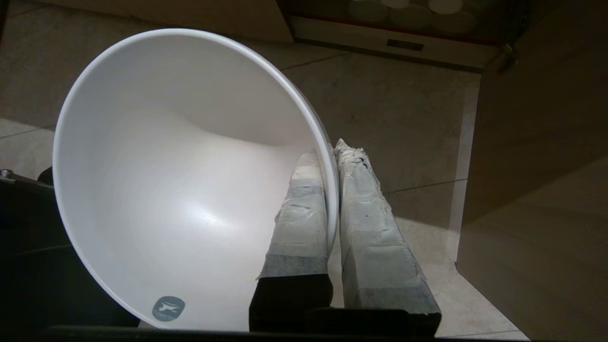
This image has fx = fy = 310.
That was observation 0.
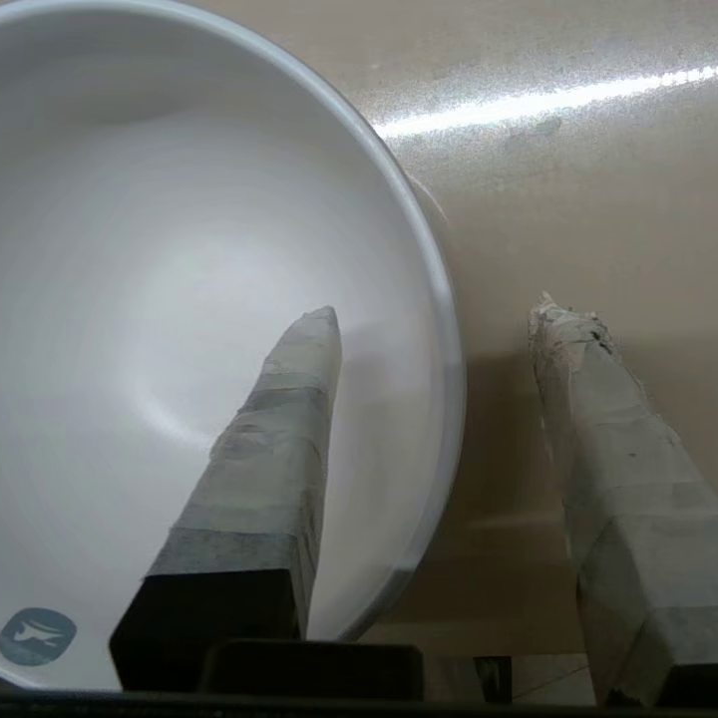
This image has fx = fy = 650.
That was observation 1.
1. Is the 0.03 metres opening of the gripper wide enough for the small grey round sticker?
yes
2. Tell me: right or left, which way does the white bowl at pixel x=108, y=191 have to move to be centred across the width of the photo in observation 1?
right
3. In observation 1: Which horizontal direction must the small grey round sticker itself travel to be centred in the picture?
right
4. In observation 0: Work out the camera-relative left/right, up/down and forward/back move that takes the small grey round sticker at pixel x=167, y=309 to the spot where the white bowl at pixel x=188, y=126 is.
right 0.001 metres / up 0.081 metres / forward 0.021 metres
